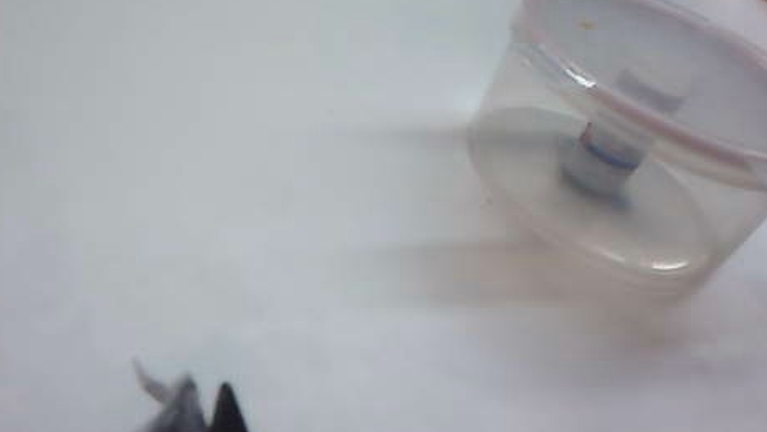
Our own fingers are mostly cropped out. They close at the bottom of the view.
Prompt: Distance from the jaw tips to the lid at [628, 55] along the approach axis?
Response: 30.7 centimeters more.

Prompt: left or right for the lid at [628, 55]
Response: My answer: right.

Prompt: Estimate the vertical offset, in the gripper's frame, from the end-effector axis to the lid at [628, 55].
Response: Go 9.1 centimeters down.

